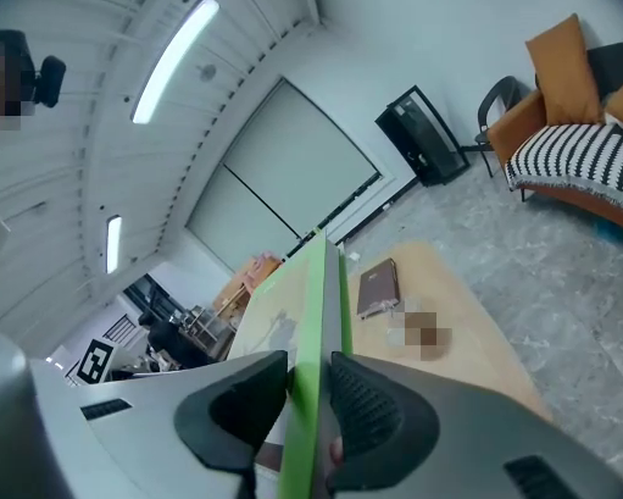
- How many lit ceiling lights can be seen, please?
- Two.
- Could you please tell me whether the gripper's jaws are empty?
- No, they're holding something.
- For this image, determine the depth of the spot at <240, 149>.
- 318 centimeters.
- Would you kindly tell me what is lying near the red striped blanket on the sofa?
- The striped blanket is black and white, not red; there are brown cushions near it.
